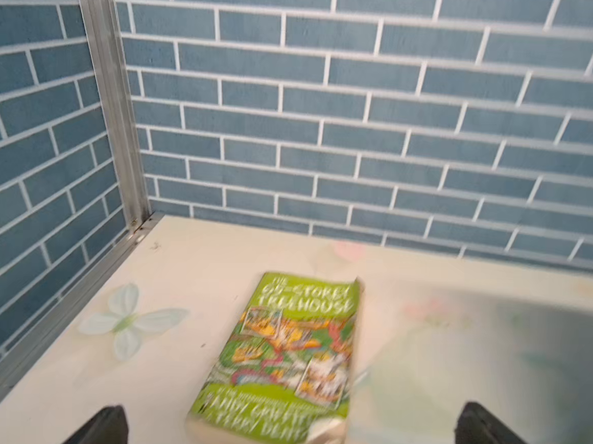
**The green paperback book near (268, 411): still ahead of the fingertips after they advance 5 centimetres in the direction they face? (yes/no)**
Yes

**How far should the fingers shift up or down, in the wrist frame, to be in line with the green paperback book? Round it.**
Viewed through the wrist-mounted camera, the green paperback book is displaced vertically from the gripper's boresight by 17 centimetres down.

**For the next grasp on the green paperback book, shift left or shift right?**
To bring the tool in line with the green paperback book, nudge it left.

